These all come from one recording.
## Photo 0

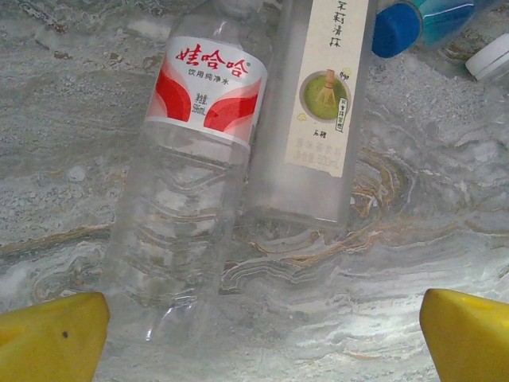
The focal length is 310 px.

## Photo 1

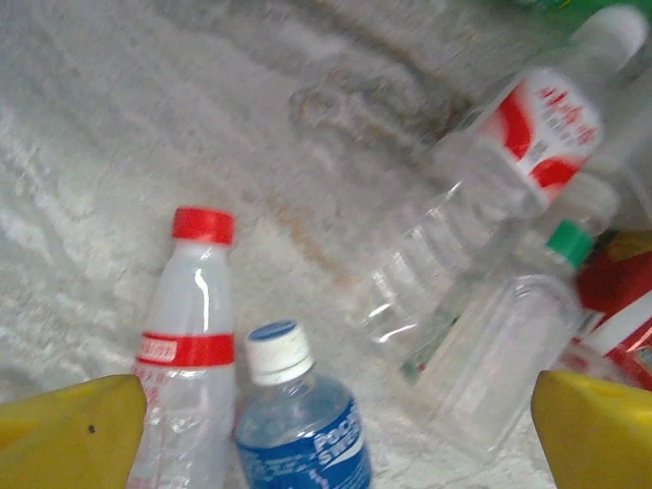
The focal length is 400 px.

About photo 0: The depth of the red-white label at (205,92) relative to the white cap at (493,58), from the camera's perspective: closer.
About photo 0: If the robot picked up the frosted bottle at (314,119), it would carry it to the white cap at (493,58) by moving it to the right in the frame.
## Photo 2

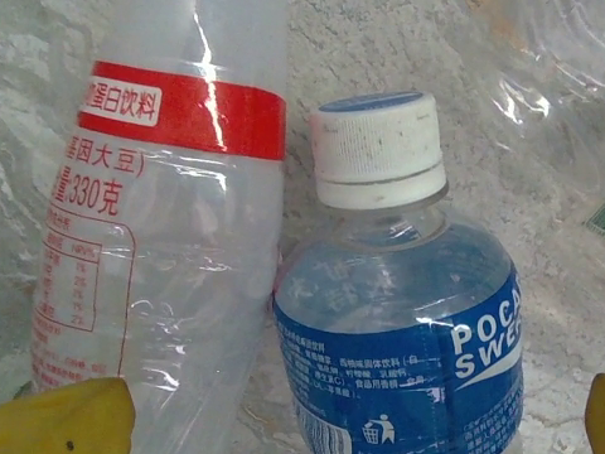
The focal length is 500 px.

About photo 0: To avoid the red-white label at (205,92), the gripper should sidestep right.
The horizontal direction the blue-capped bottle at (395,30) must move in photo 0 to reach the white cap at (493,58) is right.
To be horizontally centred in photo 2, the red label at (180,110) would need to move right.
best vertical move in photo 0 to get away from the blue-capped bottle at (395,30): down
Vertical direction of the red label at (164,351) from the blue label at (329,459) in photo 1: up
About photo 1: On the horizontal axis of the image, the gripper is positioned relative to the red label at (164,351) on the right.
